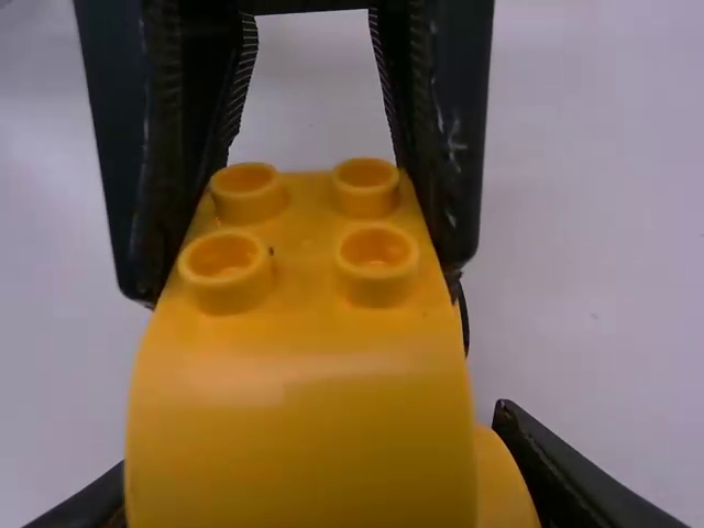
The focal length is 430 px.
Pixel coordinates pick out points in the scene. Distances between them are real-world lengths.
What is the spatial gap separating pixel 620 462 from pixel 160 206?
0.347 feet

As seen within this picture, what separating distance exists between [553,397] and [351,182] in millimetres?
76

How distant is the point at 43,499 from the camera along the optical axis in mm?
94

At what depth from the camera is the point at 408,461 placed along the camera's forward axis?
49 mm

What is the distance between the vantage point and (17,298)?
13.3 cm

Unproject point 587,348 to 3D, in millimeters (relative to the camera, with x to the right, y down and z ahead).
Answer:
(62, 21, 113)

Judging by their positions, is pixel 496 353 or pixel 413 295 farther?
pixel 496 353

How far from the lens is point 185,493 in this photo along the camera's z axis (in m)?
0.05

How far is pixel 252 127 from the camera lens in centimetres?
19.7

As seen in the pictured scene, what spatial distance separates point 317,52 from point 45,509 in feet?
0.80

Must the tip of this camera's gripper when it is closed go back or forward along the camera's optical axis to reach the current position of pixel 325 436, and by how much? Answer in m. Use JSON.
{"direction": "back", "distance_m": 0.046}

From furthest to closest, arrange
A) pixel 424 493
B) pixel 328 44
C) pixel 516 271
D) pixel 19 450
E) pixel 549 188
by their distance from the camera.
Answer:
pixel 328 44 → pixel 549 188 → pixel 516 271 → pixel 19 450 → pixel 424 493

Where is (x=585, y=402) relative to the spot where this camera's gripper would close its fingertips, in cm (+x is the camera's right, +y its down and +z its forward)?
(5.6, -0.3, 0.9)

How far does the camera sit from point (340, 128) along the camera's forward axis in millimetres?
193

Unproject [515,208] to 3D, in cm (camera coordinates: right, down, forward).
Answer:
(5.7, -2.1, 15.1)

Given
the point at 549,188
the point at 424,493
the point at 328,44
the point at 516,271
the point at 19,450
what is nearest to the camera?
the point at 424,493

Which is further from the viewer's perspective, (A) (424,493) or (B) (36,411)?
(B) (36,411)

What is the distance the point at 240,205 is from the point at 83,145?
0.17 m

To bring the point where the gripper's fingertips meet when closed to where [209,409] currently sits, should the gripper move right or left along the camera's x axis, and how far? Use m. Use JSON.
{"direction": "left", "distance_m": 0.017}

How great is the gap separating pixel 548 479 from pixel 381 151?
14.3 cm

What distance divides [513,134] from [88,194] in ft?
0.57

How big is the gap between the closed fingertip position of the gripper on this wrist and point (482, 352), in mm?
40

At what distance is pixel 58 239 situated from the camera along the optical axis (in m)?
0.15

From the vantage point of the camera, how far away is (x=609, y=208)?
0.15 meters

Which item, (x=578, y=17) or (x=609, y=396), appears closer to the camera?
(x=609, y=396)

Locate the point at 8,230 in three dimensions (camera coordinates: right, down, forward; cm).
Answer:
(-12.5, -1.4, 15.5)

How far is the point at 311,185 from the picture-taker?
2.79 inches
